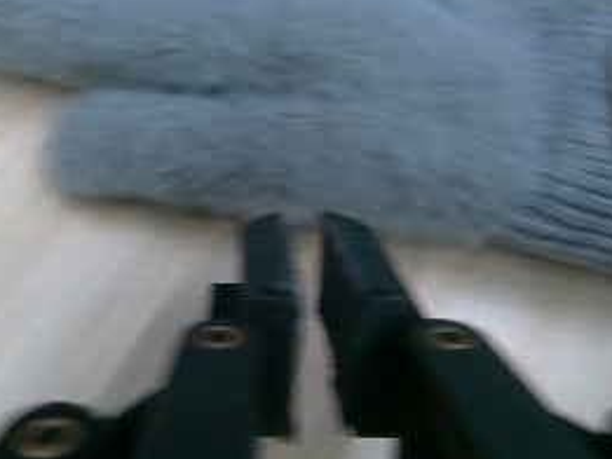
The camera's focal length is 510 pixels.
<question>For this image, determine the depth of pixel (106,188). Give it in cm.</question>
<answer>12.7 cm</answer>
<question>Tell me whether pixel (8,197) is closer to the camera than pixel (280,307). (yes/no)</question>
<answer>No</answer>
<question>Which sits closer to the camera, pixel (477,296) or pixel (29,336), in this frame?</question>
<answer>Pixel (29,336)</answer>
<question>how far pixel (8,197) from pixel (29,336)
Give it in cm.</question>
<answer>3.8 cm</answer>
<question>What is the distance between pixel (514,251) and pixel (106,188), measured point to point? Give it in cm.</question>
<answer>11.1 cm</answer>
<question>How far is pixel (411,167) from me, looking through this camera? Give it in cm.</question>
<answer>12.2 cm</answer>
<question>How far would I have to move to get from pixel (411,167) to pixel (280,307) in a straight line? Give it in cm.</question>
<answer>6.0 cm</answer>
